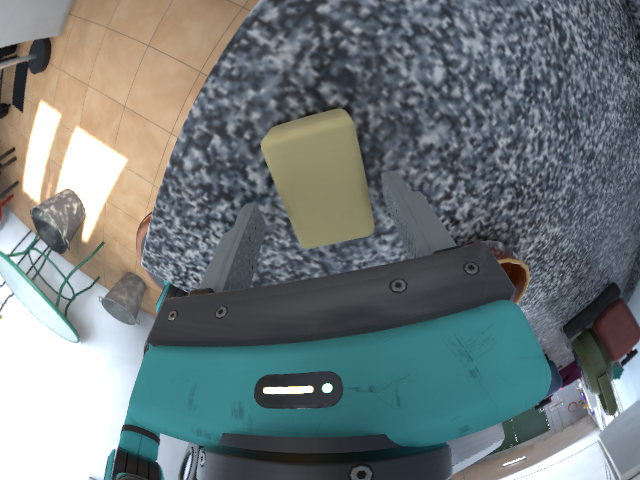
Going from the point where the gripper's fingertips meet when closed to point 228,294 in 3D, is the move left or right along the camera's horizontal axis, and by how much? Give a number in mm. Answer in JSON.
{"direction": "left", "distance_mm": 29}

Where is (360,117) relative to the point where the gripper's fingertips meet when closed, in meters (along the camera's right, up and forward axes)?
(0.028, 0.059, 0.002)

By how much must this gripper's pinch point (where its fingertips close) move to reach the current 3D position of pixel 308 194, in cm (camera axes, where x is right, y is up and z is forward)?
(-0.7, 0.3, -0.4)

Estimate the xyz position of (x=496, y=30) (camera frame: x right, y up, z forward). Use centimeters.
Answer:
(12.9, 15.3, 9.8)

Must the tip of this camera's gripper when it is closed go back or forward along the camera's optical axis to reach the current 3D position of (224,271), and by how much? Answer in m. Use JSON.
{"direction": "back", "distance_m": 0.048}

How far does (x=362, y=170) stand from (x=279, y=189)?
51 mm

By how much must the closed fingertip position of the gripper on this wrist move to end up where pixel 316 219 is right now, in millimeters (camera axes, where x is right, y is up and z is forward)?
(-3, -12, 7)

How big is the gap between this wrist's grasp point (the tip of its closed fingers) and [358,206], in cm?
2.4

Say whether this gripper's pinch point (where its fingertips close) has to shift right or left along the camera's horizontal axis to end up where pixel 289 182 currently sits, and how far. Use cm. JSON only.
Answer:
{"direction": "left", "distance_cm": 1.8}

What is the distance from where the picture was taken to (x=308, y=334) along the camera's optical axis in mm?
55

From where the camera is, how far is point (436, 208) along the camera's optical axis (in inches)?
7.82

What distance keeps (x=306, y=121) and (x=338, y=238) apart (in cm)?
8.0

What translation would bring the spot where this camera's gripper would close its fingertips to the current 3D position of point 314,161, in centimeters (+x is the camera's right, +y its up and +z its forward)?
(-0.3, 1.9, -1.7)

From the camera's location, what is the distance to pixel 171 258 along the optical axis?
23.5 centimetres

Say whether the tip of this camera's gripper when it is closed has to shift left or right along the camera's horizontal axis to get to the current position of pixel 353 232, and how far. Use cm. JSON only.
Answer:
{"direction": "right", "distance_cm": 2.2}

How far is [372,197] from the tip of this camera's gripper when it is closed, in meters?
0.060

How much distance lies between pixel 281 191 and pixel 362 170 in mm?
50

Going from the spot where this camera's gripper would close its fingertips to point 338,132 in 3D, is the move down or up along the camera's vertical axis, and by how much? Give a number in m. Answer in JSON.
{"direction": "up", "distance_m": 0.033}

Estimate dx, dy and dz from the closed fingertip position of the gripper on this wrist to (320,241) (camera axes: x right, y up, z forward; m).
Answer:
(0.000, -0.026, 0.019)

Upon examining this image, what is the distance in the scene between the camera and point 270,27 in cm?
11.2
